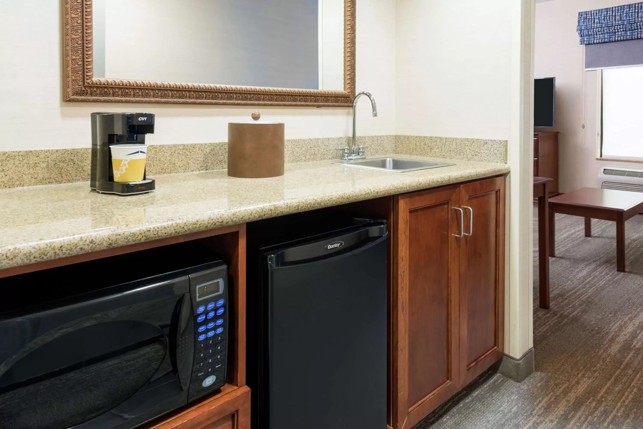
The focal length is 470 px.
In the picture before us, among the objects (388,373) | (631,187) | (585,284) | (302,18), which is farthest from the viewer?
(631,187)

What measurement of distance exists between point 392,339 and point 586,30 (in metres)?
5.46

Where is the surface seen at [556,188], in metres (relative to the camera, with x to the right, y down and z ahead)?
(2.96, -0.33, 5.95)

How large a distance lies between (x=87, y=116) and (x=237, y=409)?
36.8 inches

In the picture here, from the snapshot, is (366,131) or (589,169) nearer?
(366,131)

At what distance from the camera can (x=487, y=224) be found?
1.81 m

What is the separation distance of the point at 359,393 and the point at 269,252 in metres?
0.53

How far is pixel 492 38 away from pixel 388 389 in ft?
4.53

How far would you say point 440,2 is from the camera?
2043 mm

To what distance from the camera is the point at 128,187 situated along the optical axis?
3.91ft

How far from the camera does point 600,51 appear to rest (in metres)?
5.41

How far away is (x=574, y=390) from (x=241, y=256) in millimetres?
1540

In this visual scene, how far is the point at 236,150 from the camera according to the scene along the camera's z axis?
1.53m

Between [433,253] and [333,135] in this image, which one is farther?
[333,135]

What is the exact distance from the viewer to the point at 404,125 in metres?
2.29

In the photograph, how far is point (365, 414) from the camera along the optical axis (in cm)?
138

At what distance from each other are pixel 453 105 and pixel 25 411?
1840 millimetres

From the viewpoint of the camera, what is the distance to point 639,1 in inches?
199

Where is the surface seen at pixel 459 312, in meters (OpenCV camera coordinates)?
(0.50, 0.35, 1.72)

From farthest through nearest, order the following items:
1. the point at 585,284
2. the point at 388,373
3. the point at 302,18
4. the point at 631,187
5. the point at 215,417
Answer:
the point at 631,187 → the point at 585,284 → the point at 302,18 → the point at 388,373 → the point at 215,417

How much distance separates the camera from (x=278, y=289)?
1.11 meters

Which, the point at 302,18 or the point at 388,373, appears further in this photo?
the point at 302,18

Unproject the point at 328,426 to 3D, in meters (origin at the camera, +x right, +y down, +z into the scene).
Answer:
(0.02, 0.57, 1.27)
